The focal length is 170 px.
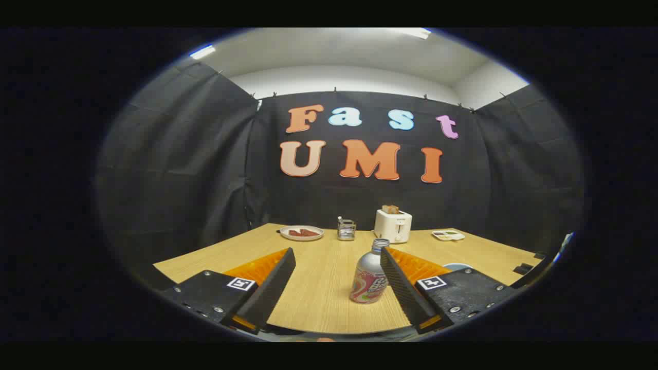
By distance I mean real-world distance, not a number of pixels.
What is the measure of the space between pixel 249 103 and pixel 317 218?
1018mm

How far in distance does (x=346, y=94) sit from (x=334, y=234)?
3.129 feet

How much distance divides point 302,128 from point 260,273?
982mm

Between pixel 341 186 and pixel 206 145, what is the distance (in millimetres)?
798

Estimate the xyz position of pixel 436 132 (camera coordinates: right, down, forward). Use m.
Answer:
(0.635, -0.413, 0.828)

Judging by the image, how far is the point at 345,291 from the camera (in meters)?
0.307

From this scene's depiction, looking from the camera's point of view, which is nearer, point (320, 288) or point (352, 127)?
point (320, 288)

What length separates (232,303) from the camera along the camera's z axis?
0.175 ft

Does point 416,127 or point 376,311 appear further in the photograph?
point 416,127

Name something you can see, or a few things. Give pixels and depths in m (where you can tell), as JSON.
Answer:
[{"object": "small glass cup", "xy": [346, 229]}, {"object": "white toaster", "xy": [393, 226], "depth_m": 0.663}, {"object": "wooden table", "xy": [318, 288], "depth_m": 0.324}, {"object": "silver bottle", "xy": [369, 277], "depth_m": 0.239}, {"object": "plate", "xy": [302, 233]}, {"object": "small flat tray", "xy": [448, 235]}]

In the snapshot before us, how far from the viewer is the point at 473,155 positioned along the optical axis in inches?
31.14

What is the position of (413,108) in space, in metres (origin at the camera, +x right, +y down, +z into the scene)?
(0.511, -0.598, 0.847)

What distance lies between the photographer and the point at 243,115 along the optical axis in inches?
35.69

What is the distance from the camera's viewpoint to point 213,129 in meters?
0.712

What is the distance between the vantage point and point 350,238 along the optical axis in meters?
0.700

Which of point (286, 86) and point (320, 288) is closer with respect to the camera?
point (320, 288)

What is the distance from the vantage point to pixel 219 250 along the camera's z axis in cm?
50.3

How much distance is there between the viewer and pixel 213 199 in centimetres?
78.8
